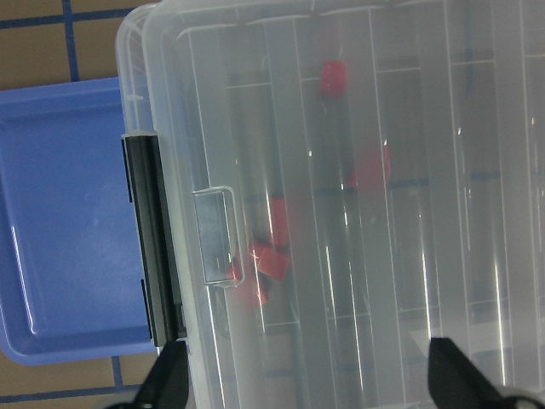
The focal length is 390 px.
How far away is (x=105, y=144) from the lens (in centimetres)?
48.2

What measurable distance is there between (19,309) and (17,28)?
1.124 ft

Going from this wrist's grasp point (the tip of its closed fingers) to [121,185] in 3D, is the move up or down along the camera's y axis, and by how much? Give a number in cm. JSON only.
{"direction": "up", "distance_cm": 8.3}

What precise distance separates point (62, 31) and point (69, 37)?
1.0cm

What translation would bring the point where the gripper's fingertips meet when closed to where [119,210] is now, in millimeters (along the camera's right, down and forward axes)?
(-205, -52, 330)

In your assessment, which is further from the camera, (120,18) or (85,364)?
(85,364)

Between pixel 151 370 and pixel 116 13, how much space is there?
47.0 centimetres

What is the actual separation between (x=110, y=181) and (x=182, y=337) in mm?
249

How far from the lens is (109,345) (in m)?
0.49

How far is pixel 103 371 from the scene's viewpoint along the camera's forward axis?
0.51 m

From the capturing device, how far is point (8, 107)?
45.8 cm

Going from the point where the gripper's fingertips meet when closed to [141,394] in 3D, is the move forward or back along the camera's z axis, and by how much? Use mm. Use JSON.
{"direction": "back", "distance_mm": 49}

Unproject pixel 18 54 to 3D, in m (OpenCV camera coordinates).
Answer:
(-0.306, -0.182, 0.470)

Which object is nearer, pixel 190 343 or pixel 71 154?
pixel 190 343

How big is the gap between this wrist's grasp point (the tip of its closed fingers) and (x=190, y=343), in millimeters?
194

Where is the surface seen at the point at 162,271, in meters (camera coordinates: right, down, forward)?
(-0.089, 0.052, 0.312)

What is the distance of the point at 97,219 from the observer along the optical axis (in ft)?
1.61

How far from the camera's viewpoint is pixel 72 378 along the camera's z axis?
1.685 ft

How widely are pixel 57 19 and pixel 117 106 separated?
0.12 meters

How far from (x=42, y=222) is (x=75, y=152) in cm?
9.8

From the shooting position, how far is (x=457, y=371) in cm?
12.1

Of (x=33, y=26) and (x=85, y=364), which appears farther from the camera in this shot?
(x=85, y=364)

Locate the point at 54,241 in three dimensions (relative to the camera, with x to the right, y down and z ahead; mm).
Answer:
(-276, 44, 493)

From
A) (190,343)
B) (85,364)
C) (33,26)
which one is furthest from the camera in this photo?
(85,364)

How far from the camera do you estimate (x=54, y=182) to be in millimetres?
486

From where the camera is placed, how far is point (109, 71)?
0.47 m

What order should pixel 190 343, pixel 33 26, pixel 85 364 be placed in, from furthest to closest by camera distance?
pixel 85 364 > pixel 33 26 > pixel 190 343
